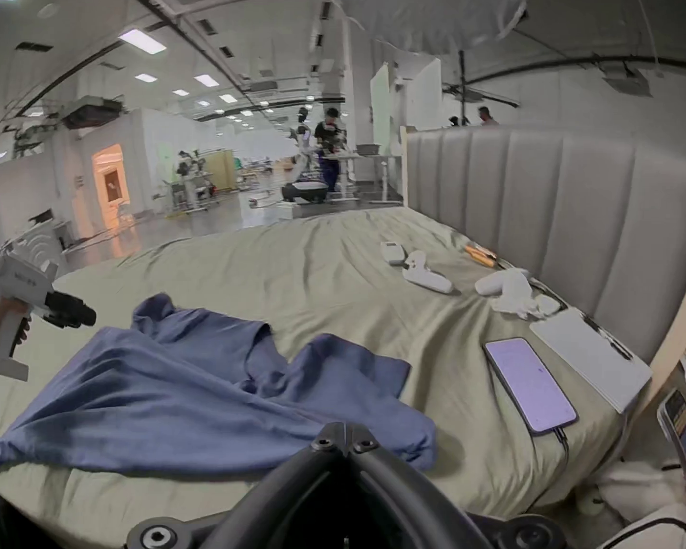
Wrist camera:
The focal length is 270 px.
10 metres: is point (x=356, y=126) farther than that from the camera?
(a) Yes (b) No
b
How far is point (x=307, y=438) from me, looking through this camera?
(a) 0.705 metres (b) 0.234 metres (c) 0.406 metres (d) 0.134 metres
b
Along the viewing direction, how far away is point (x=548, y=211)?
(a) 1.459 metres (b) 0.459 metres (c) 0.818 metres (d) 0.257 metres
b
